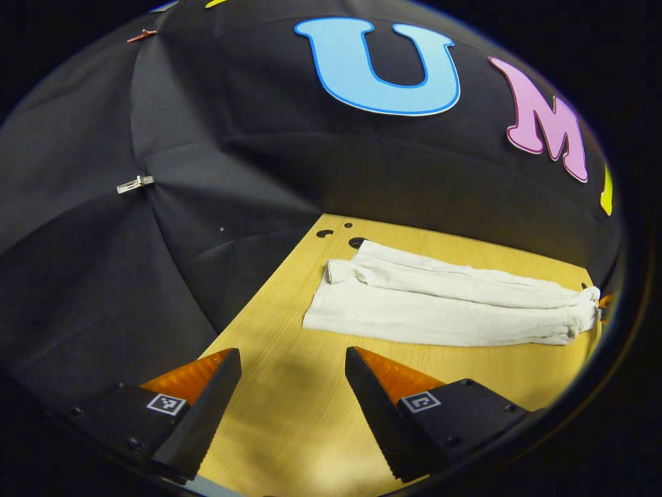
Input: Distance, point column 431, row 335 to point column 388, row 315? (in m) Round it.
Output: 0.08 m
Input: Range to point column 431, row 335? (in m) Round it.
Output: 0.28 m
Input: Taking depth into account, what's the distance between point column 157, row 214 and point column 194, row 105? (in m) Round it.
Output: 0.36 m
Input: Depth check: is point column 388, row 315 in front of point column 306, row 170 from the camera's point of view?
Output: yes
Input: How much distance separates the camera from point column 354, row 259? (in m) Round it.
Output: 0.46 m
Input: please estimate depth for point column 157, row 214
(in m) Round it.
Output: 0.45 m
